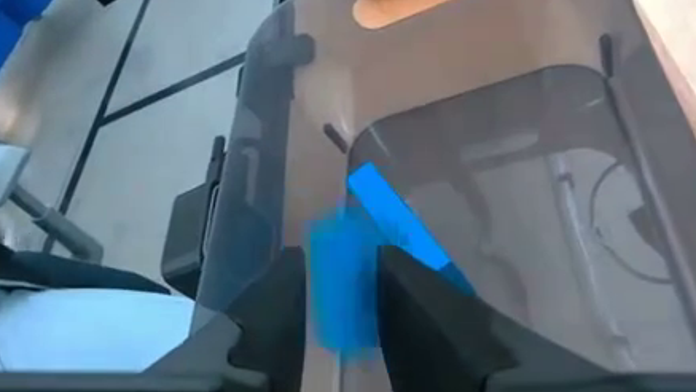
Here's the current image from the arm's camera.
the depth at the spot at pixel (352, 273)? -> About 3.9 inches.
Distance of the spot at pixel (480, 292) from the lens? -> About 7.9 inches.
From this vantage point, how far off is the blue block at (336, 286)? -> About 3.9 inches.
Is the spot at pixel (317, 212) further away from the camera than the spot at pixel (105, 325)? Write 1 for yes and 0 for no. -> 0
